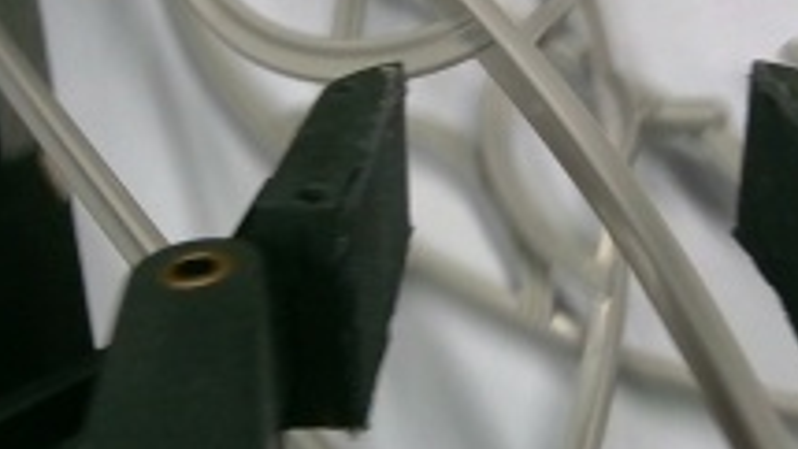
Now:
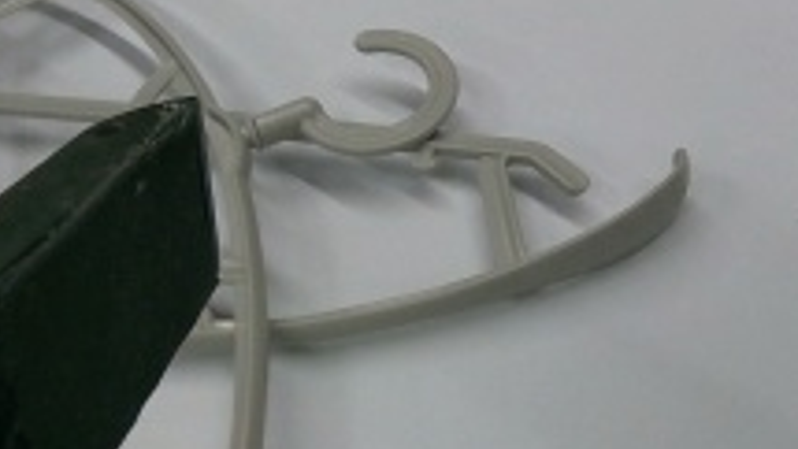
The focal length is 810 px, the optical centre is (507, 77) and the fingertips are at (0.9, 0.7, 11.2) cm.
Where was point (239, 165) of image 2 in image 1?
[626, 149]
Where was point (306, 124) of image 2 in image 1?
[707, 132]
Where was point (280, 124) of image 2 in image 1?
[683, 122]
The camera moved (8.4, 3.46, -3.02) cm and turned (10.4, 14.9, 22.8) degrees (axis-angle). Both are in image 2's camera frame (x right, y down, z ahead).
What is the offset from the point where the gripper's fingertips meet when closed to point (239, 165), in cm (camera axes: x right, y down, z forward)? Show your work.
Match in image 1: (626, 149)
Lens distortion: small
With the camera's turn undone = (626, 149) rotated by (-10.4, -14.9, -22.8) degrees = (468, 285)
Shift in x = 468 - 239 = 229 px
Pixels from centre = 468 - 507 = -39 px
Depth = (focal length * move right - pixels from centre * move ahead) / shift = (810 * 8.4 - (-39) * (-3.02)) / 229 = (6804 - 117.78) / 229 = 6686.22 / 229 = 29.2 cm
Right of the camera = (x - centre x) * depth / focal length = (239 - 507) * 29.2 / 810 = -9.7 cm
Down from the camera = (y - centre y) * depth / focal length = (165 - 77) * 29.2 / 810 = 3.2 cm
From the fingertips = (right, down, depth) - fingertips = (-9.7, 3.2, 29.2) - (0.9, 0.7, 11.2) = (-10.6, 2.5, 18.0) cm
Would the fingertips close on that exact spot? no
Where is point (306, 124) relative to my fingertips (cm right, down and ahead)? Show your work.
Match in image 1: (707, 132)
Lens distortion: small
With the camera's turn undone = (707, 132) rotated by (-10.4, -14.9, -22.8) degrees = (534, 235)
Shift in x = 534 - 306 = 228 px
Pixels from centre = 534 - 507 = 27 px
Depth = (focal length * move right - pixels from centre * move ahead) / shift = (810 * 8.4 - 27 * (-3.02)) / 228 = (6804 - (-81.54)) / 228 = 6885.54 / 228 = 30.2 cm
Right of the camera = (x - centre x) * depth / focal length = (306 - 507) * 30.2 / 810 = -7.5 cm
Down from the camera = (y - centre y) * depth / focal length = (124 - 77) * 30.2 / 810 = 1.8 cm
From the fingertips = (right, down, depth) - fingertips = (-7.5, 1.8, 30.2) - (0.9, 0.7, 11.2) = (-8.4, 1.1, 19.0) cm
Would the fingertips close on that exact spot? no
